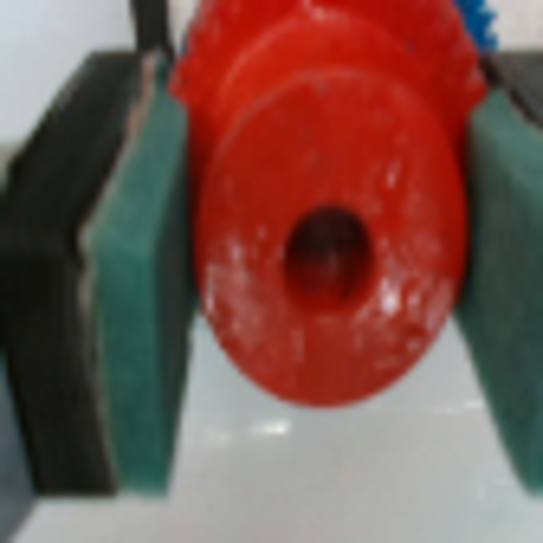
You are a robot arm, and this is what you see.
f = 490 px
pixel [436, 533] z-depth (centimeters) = 34.0
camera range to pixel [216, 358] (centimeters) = 30.0
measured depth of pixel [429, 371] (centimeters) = 30.3
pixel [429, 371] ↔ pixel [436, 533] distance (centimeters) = 14.6
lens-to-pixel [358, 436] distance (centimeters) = 31.5
